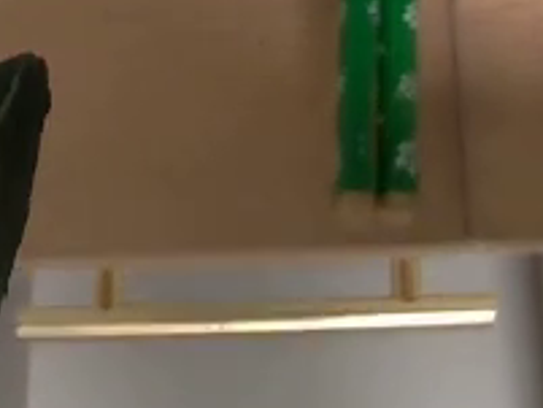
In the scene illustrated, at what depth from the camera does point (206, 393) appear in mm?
567

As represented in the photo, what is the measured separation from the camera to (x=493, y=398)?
55.5 centimetres

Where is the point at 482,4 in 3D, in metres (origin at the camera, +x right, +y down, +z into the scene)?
(0.045, -0.043, 0.184)

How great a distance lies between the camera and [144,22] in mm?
186

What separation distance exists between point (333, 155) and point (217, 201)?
0.083 feet

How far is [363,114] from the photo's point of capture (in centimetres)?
17.4

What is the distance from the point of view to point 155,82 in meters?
0.183

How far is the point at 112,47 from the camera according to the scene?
18.5 centimetres

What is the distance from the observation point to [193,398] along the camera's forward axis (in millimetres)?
567

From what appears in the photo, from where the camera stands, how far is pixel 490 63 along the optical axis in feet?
0.597

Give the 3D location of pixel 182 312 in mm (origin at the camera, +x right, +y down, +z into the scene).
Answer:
(-29, 35, 300)

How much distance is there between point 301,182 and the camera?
0.180 meters

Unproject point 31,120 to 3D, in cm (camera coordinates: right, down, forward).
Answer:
(-3.2, -1.1, 11.8)
